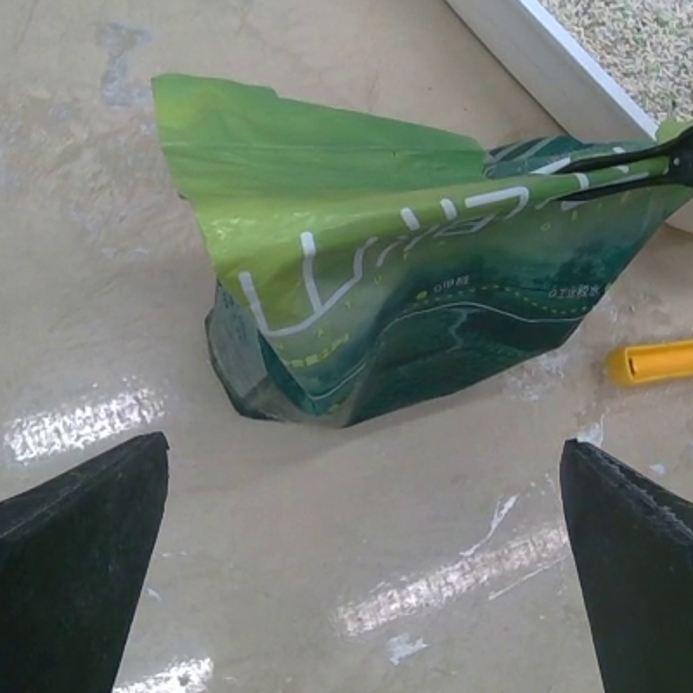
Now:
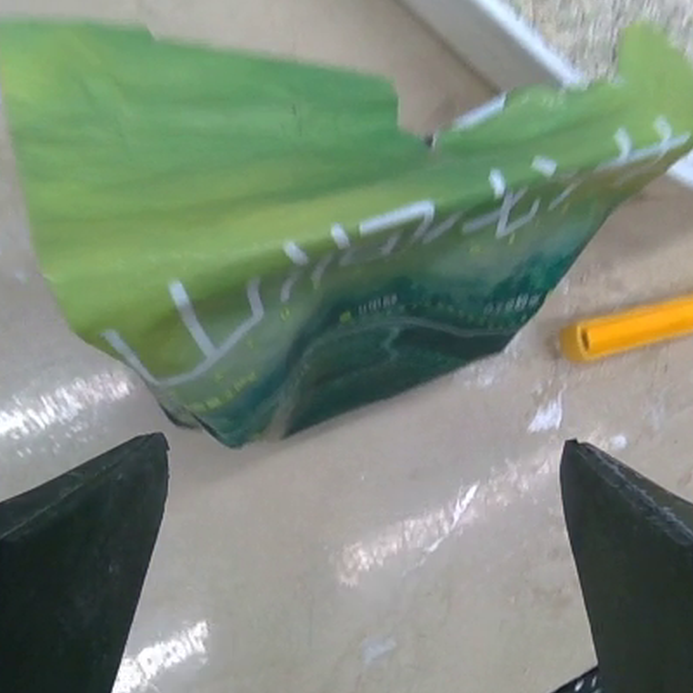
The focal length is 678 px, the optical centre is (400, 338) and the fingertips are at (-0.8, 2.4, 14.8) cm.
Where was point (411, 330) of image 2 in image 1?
[478, 314]
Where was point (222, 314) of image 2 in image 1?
[328, 273]
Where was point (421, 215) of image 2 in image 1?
[518, 197]
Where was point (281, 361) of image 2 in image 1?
[369, 328]
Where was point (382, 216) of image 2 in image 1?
[484, 195]
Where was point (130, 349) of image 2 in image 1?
[257, 294]
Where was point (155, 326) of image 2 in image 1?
[279, 275]
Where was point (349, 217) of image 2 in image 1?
[454, 194]
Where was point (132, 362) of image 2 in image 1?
[253, 309]
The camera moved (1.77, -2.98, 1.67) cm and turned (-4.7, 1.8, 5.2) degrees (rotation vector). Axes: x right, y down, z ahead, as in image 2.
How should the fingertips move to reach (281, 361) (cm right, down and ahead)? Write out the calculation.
In image 1: (369, 328)
Lens distortion: small
Without the rotation = (369, 328) rotated by (4.7, -1.8, -5.2) degrees = (344, 276)
Parallax in y = 276 - 361 = -85 px
Pixels from centre = 276 - 338 = -62 px
Depth = (focal length * move down - pixels from centre * move ahead) / parallax = (678 * (-2.98) - (-62) * 1.67) / (-85) = (-2020.44 - (-103.54)) / (-85) = -1916.9 / (-85) = 22.6 cm
Right of the camera = (x - centre x) * depth / focal length = (281 - 400) * 22.6 / 678 = -4.0 cm
Down from the camera = (y - centre y) * depth / focal length = (361 - 338) * 22.6 / 678 = 0.8 cm
Offset = (right, down, depth) - fingertips = (-4.0, 0.8, 22.6) - (-0.8, 2.4, 14.8) = (-3.2, -1.6, 7.8) cm
Between the fingers? no
